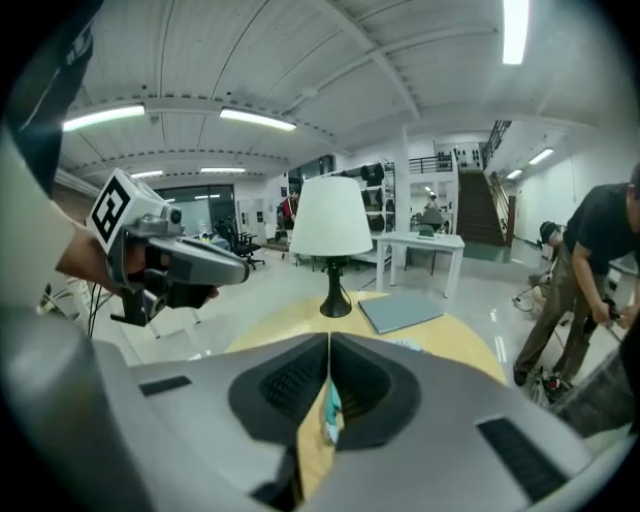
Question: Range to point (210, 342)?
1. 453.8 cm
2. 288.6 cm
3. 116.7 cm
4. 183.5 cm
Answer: 3.

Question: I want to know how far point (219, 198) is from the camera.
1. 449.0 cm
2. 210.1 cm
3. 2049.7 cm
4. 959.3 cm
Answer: 1.

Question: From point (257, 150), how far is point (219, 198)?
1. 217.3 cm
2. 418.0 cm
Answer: 1.

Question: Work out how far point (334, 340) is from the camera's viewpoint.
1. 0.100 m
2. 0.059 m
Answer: 1.

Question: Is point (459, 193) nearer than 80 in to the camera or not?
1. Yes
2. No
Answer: 2.

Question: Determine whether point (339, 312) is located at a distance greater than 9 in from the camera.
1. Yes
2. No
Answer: 1.

